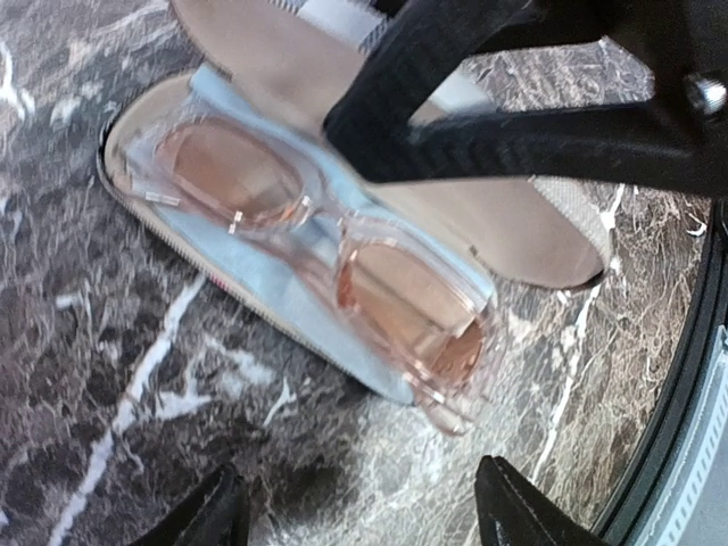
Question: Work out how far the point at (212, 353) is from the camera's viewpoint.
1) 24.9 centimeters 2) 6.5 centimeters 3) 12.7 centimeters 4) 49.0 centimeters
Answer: 3) 12.7 centimeters

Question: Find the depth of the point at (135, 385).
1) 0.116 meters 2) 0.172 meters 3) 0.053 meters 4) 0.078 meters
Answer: 1) 0.116 meters

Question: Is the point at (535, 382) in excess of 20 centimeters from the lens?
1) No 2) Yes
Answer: 1) No

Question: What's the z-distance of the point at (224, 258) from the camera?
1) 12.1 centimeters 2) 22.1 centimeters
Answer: 1) 12.1 centimeters

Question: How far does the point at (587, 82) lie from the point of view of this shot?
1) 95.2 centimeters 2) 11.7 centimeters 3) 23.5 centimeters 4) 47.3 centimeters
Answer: 3) 23.5 centimeters

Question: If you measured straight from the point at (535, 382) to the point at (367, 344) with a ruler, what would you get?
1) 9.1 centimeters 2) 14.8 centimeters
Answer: 1) 9.1 centimeters

